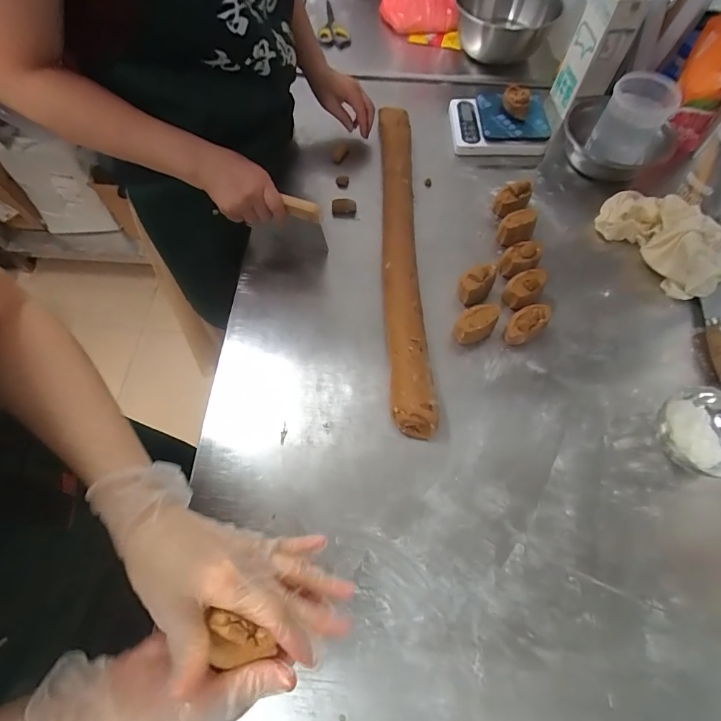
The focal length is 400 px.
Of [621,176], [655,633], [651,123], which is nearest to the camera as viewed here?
[655,633]

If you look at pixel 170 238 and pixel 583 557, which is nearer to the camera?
pixel 583 557

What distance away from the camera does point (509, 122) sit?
0.74m

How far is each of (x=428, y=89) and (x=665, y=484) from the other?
86.7 centimetres

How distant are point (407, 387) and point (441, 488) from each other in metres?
0.13

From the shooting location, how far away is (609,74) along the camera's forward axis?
2.376 feet

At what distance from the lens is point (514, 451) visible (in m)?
0.52

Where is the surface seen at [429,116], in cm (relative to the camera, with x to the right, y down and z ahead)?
(13.5, -47.7, 78.7)

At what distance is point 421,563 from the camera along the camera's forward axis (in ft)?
1.52

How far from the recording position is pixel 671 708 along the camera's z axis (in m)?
0.41

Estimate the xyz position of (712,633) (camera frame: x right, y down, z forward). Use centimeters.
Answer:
(38.8, 30.2, 44.4)

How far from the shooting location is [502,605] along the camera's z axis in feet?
1.46

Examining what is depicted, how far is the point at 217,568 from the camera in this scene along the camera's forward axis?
27.3cm

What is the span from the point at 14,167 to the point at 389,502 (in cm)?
161.3

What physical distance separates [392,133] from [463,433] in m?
0.57

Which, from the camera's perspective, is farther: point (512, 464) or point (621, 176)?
point (621, 176)

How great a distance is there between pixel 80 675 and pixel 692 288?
32.83 inches

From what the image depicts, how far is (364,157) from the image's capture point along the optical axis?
2.618 feet

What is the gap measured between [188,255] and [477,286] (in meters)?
0.52

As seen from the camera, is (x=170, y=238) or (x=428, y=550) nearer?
(x=428, y=550)

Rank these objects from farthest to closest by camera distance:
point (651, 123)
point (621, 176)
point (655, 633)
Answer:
1. point (621, 176)
2. point (651, 123)
3. point (655, 633)

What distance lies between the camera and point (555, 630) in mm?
435

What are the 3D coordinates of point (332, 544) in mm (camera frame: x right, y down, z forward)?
(-32, 216, 472)
